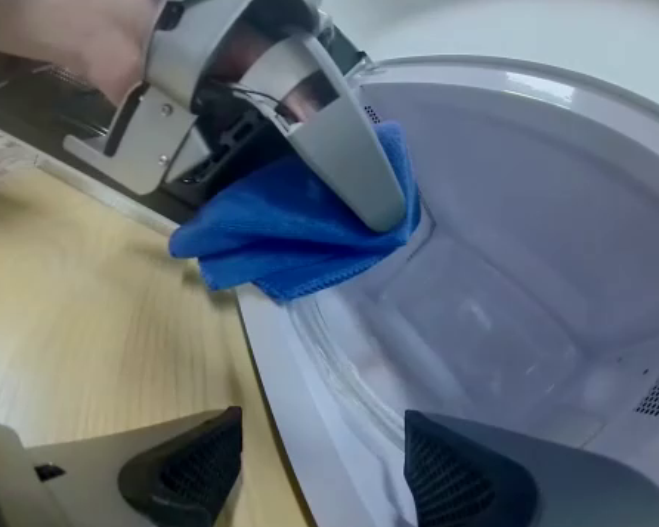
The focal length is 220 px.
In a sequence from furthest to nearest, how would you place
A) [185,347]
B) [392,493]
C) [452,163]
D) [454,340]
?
[454,340]
[452,163]
[185,347]
[392,493]

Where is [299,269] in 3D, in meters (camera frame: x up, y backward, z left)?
(-0.004, -0.146, 0.020)

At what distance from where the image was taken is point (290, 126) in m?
0.108

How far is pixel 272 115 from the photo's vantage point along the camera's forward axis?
0.107 meters

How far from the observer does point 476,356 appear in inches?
10.60

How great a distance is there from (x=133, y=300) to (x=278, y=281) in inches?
3.77

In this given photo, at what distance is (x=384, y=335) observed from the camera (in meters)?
0.244

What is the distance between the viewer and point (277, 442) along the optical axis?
102mm

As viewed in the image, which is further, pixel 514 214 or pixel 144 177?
pixel 514 214

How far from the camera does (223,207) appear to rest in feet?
0.429

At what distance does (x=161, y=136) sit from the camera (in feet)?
0.326

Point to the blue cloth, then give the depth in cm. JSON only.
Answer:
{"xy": [282, 238], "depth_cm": 14.1}

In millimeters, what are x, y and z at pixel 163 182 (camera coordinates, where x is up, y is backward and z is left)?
(51, -110, 95)

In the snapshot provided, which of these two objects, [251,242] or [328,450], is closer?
[328,450]

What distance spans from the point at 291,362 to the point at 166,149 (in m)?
0.137

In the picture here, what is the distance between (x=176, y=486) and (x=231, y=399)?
8.8cm

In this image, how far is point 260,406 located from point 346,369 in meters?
0.059

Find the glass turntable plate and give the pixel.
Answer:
(476, 319)

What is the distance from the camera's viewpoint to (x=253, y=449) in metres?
0.089
